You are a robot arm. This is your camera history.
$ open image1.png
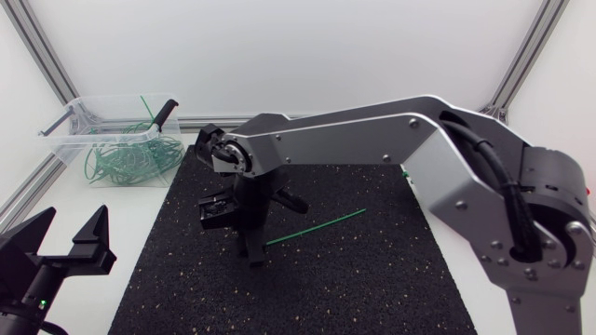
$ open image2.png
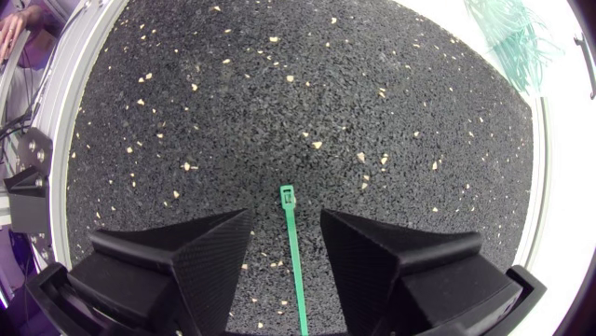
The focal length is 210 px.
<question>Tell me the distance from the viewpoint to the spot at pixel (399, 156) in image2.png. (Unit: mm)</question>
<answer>142 mm</answer>
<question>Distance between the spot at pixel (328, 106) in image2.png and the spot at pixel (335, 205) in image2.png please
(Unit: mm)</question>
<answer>68 mm</answer>
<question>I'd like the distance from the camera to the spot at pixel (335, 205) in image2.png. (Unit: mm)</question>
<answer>138 mm</answer>
